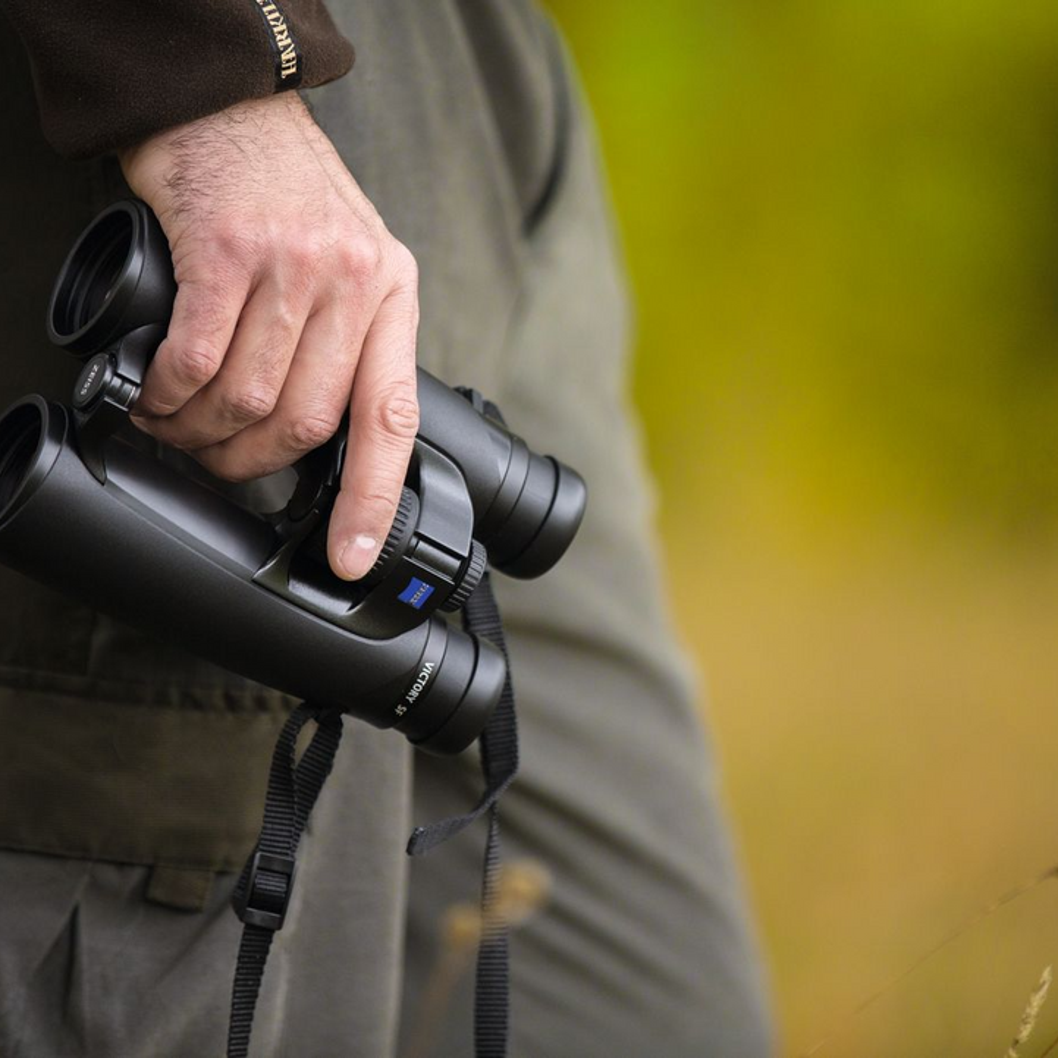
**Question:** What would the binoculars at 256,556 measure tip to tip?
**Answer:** 0.152 m.

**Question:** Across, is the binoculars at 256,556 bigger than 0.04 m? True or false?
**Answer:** True.

